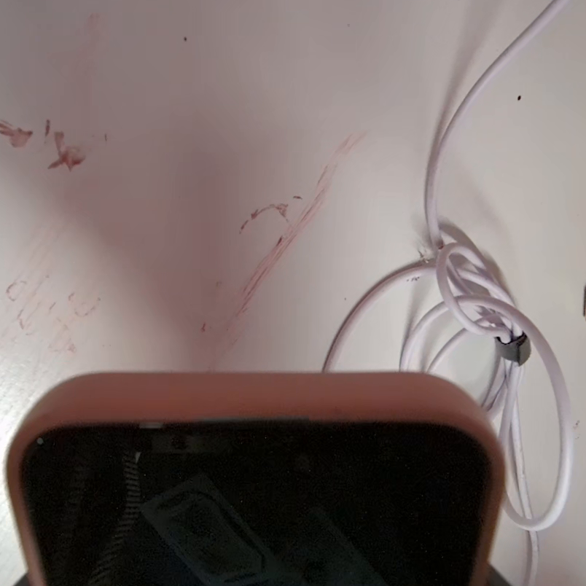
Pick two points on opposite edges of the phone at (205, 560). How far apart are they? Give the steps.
Physical size ≈ 7.7 cm
Opposite edges: (26, 560), (486, 560)
Apparent size = 486 - 26 = 460 px
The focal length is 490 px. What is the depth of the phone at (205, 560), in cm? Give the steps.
Distance = focal length × physical size / apparent size = 490 × 7.7 / 460 = 8.2 cm
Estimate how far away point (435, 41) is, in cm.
19.7
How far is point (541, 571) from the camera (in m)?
0.346
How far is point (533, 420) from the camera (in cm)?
29.3
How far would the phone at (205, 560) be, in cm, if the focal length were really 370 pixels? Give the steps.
Distance = focal length × physical size / apparent size = 370 × 7.7 / 460 = 6.2 cm
